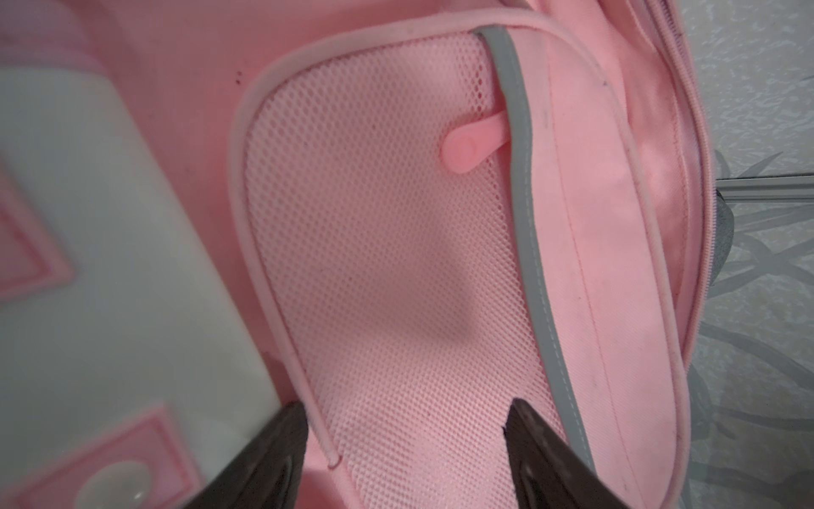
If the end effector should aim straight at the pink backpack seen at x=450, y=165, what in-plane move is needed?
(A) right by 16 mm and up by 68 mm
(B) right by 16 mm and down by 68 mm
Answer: A
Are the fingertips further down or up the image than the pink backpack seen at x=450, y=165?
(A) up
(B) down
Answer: B
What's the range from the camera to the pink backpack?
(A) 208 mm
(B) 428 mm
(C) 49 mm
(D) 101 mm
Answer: D
